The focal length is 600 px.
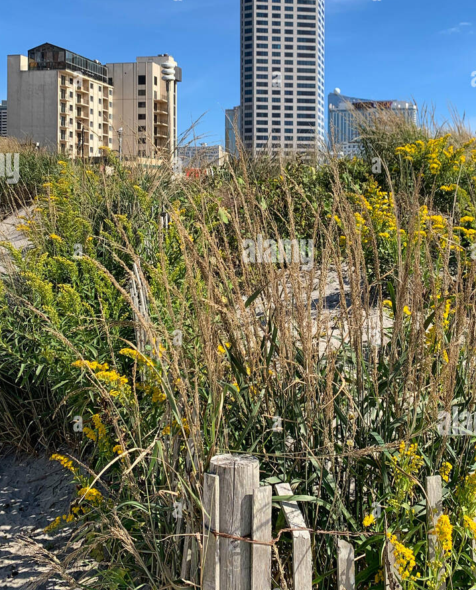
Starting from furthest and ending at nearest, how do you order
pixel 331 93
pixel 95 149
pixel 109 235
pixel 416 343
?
pixel 95 149 > pixel 331 93 > pixel 109 235 > pixel 416 343

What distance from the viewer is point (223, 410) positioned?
1985 millimetres

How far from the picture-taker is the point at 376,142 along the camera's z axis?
8025mm

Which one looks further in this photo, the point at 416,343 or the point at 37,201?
the point at 37,201

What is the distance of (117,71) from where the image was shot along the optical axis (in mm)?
65904

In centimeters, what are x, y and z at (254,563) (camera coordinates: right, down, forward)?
(4, 67, 152)

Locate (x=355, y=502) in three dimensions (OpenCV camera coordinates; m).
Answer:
(0.38, 0.67, 1.94)

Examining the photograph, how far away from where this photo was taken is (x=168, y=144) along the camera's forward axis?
625 centimetres

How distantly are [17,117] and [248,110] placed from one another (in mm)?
21862

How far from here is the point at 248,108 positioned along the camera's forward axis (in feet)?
171

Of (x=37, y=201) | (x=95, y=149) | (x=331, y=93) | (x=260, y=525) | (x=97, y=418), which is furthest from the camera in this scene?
(x=95, y=149)

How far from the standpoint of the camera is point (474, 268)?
2029 millimetres

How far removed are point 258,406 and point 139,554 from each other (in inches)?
25.3

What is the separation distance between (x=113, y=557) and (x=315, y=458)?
881 millimetres

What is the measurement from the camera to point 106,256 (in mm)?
4380

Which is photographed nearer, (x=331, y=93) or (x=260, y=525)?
(x=260, y=525)

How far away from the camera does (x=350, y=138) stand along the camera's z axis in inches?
327

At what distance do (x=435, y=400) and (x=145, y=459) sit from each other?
1.01 m

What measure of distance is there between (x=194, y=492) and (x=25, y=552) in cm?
166

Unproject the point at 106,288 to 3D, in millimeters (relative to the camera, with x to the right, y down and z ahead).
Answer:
(-764, -39, 3560)

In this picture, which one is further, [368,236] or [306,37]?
[306,37]

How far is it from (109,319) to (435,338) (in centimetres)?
198

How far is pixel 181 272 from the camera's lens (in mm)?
3781
